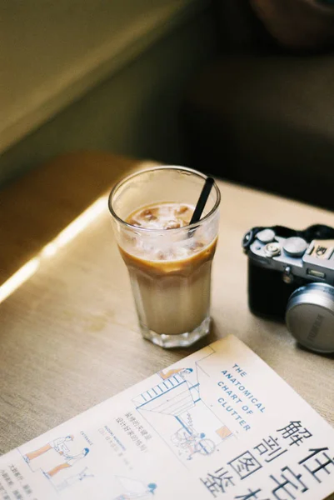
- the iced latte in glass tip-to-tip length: 14.2 centimetres
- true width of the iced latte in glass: 7.5 centimetres
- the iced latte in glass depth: 61.7 centimetres
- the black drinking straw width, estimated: 0.6 centimetres
